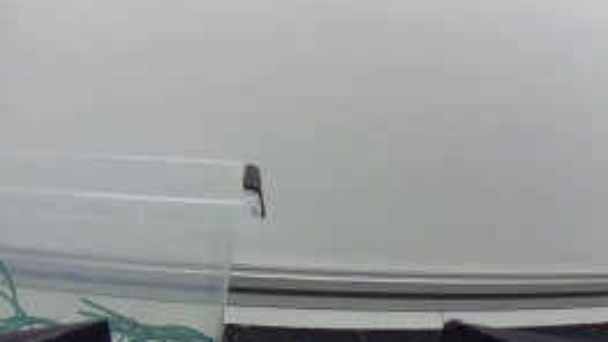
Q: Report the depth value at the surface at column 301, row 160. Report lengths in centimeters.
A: Approx. 62.9 centimeters.
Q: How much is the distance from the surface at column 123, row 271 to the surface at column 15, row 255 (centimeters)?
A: Approx. 8.0 centimeters.
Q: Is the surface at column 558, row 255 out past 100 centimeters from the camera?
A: No.
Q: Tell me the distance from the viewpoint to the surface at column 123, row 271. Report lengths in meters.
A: Approx. 0.324 meters.
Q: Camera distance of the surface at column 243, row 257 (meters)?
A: Approx. 0.640 meters.
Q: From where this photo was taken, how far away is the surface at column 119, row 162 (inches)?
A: Approx. 18.9 inches.
